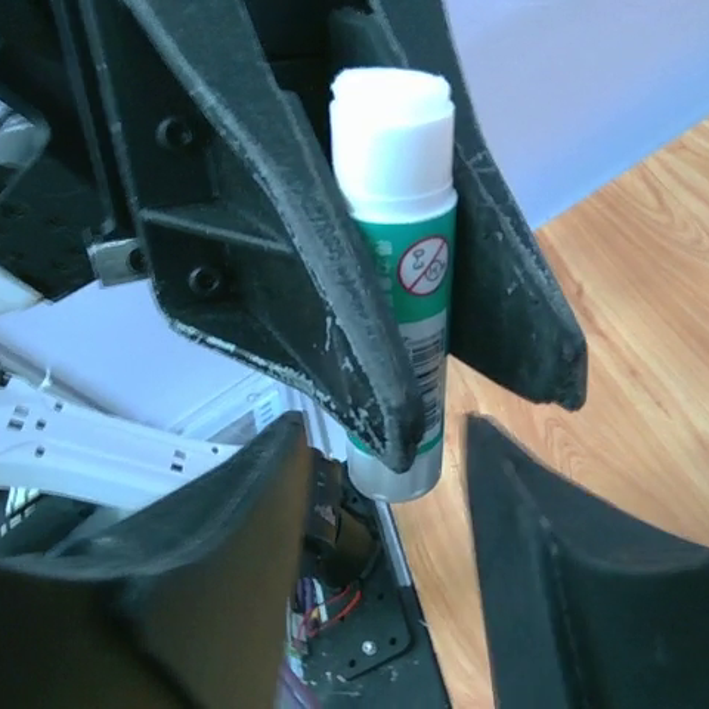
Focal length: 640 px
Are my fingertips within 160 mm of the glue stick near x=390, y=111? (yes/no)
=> Yes
